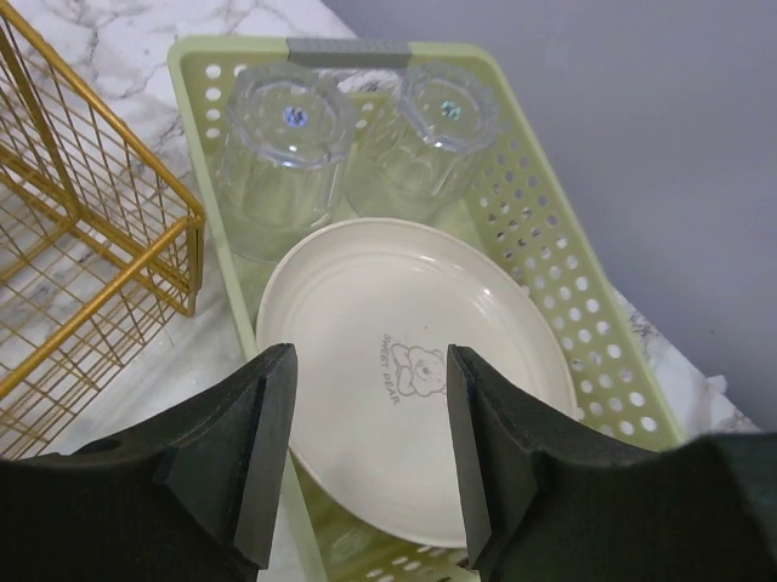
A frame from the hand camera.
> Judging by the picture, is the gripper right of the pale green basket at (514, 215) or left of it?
Left
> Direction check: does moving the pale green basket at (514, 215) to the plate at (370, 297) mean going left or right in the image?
Left
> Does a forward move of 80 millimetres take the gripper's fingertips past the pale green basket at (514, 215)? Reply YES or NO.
NO
